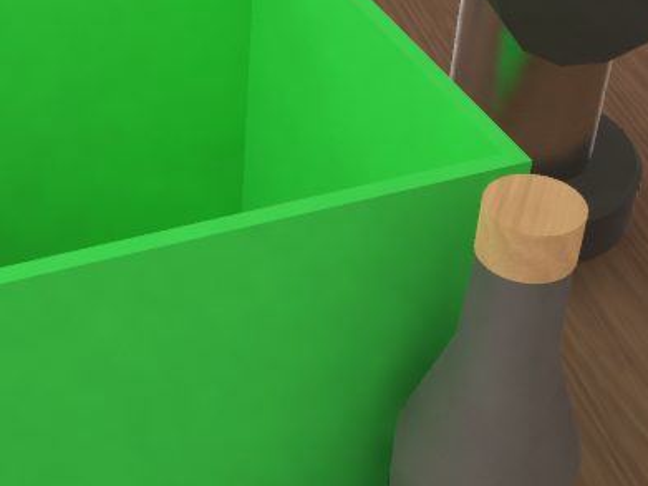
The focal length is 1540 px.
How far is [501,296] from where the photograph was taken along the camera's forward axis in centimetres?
44.5

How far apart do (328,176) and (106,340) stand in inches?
7.19

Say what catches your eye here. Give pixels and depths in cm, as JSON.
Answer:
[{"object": "bottle", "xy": [483, 468], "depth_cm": 47.0}]

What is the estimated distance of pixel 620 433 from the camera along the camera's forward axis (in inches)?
27.74

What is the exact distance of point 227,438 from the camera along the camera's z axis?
0.491 m

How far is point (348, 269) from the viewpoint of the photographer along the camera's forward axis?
471 millimetres

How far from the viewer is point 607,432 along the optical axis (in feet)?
2.312

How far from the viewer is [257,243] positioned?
44.7 centimetres

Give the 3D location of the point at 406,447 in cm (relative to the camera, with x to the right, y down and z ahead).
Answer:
(2.6, 6.5, 48.7)

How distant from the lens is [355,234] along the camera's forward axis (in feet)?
1.519

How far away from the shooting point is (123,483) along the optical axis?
18.94 inches

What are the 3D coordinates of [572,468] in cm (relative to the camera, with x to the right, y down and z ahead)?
(7.8, 7.1, 48.5)
